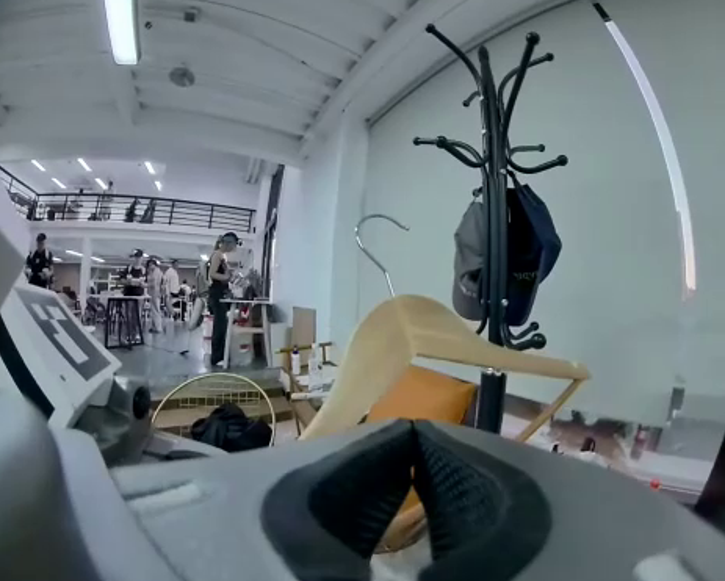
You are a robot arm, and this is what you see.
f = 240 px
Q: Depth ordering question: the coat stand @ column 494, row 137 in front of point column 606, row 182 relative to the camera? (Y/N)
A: Y.
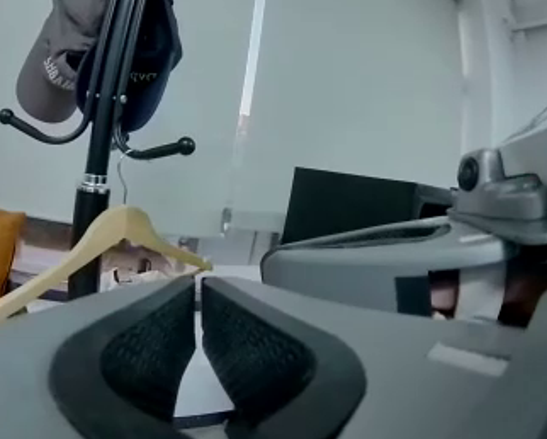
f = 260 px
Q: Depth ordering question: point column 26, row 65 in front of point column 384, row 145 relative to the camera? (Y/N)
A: Y.
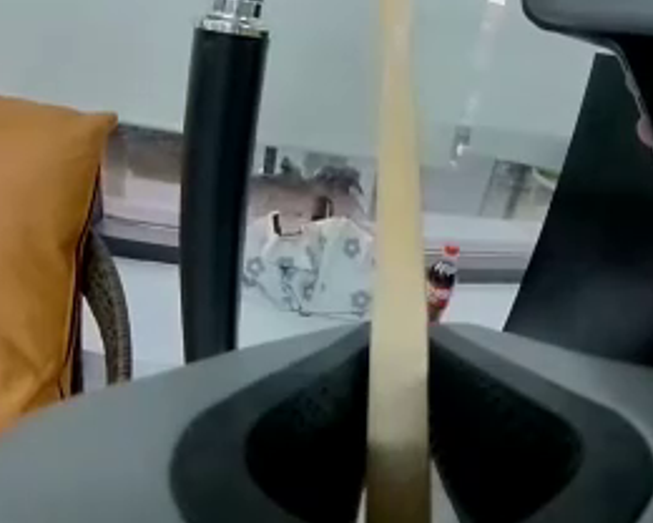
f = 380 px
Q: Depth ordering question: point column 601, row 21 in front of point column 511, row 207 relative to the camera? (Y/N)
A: Y.
